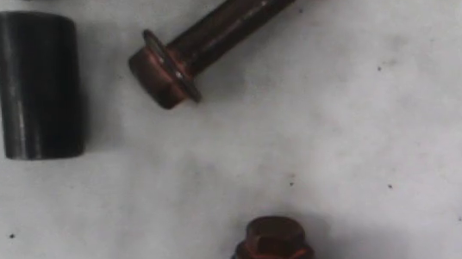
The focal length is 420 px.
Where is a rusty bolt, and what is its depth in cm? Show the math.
Location: (274, 249)
Edges: (238, 246), (308, 246)
Apparent size = 308 − 238 = 70 px
Physical size ≈ 1.8 cm
Distance from the camera = focal length × physical size ÷ apparent size = 420 × 1.8 ÷ 70 = 10.8 cm
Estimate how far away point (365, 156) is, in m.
0.12
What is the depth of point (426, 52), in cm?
11.1
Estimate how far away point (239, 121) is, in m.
0.11
